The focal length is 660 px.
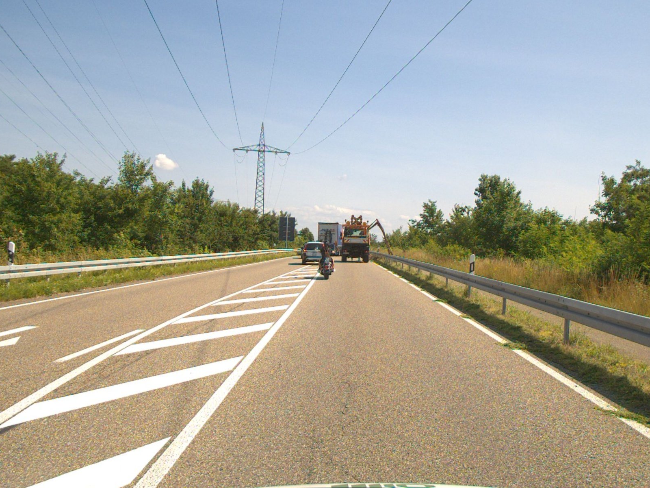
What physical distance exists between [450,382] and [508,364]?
57.2 inches

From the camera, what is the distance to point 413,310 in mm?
15070

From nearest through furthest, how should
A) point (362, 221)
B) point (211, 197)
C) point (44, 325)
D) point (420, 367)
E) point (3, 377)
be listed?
point (3, 377) < point (420, 367) < point (44, 325) < point (362, 221) < point (211, 197)

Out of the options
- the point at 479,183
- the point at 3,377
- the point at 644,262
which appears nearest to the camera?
the point at 3,377

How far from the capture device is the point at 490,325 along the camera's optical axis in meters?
12.5

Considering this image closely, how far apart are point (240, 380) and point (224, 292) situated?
41.1ft

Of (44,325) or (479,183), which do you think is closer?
(44,325)

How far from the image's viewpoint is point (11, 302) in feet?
50.8

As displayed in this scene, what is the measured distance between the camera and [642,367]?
7.94 m

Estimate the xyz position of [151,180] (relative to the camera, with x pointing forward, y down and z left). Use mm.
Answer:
(45314, -4109, 11860)

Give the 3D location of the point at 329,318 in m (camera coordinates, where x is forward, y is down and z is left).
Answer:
(13.42, 1.44, -0.09)

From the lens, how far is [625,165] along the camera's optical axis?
34233 mm

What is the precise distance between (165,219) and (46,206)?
13210mm

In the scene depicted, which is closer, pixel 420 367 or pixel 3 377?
pixel 3 377

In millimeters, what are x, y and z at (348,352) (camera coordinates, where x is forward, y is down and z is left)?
(9124, 1437, -330)

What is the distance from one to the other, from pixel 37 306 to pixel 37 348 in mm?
6001

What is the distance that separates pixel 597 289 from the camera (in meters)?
17.4

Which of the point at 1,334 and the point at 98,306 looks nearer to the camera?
the point at 1,334

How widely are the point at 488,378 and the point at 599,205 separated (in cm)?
3399

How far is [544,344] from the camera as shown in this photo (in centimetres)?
977

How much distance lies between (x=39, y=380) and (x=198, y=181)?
59.9 m

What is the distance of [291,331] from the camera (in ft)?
37.4

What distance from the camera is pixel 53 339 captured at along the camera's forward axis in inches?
395
